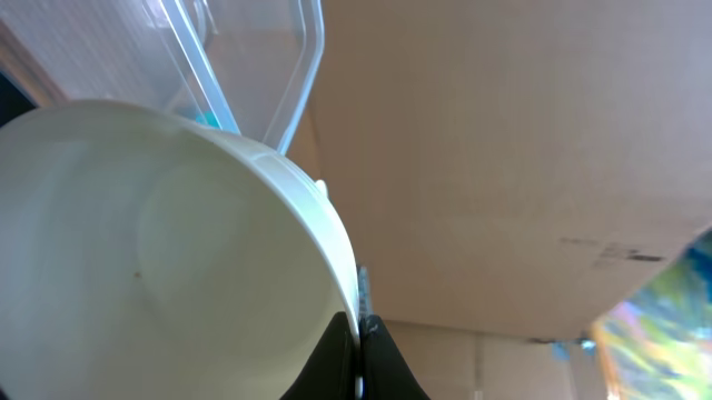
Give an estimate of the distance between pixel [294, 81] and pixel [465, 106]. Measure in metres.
Estimated: 0.369 m.
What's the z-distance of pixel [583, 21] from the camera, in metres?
Pixel [583, 21] sits about 0.457 m away.
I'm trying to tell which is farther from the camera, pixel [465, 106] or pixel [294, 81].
Pixel [465, 106] is farther.
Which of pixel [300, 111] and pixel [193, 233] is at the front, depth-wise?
Pixel [193, 233] is closer.
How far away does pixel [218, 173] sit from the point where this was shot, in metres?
0.124 m or so.
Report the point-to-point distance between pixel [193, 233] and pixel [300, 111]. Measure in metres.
Looks like 0.158 m.
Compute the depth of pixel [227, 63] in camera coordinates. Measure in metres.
The camera is 0.340 m from pixel [227, 63].
